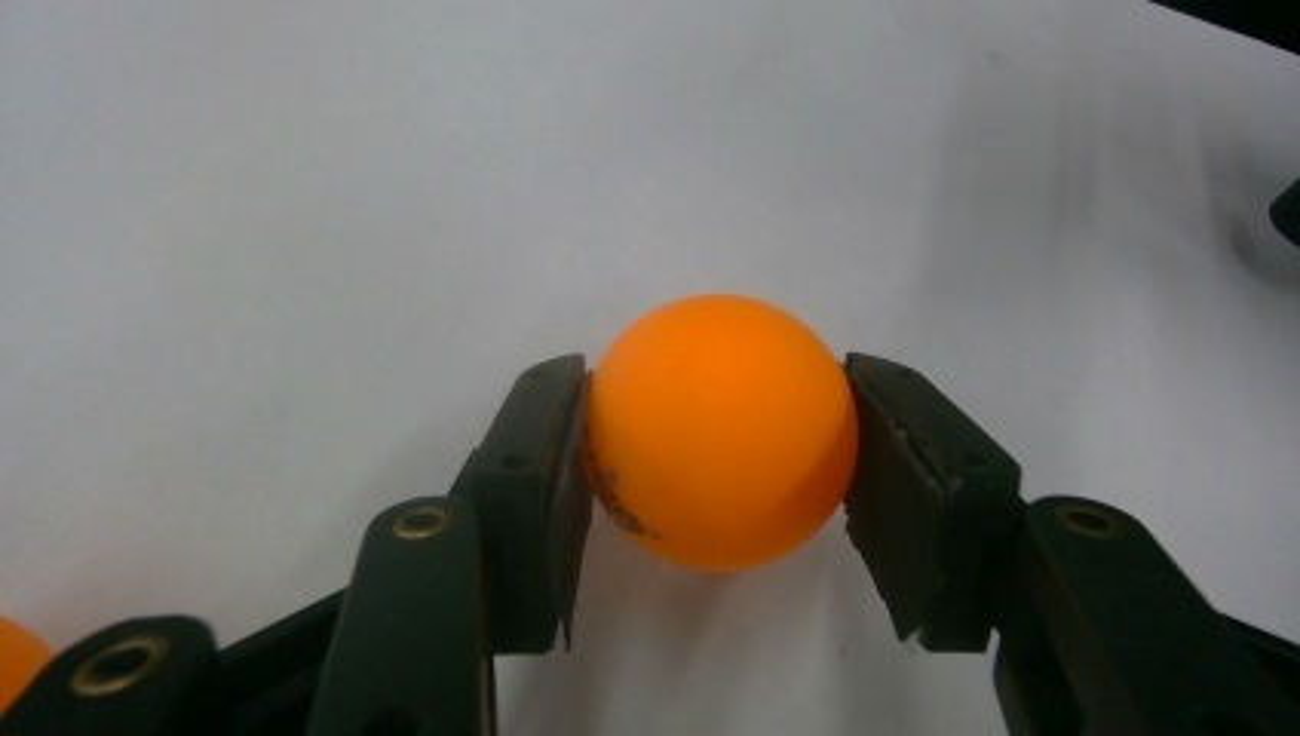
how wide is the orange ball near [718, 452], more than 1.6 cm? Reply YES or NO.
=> YES
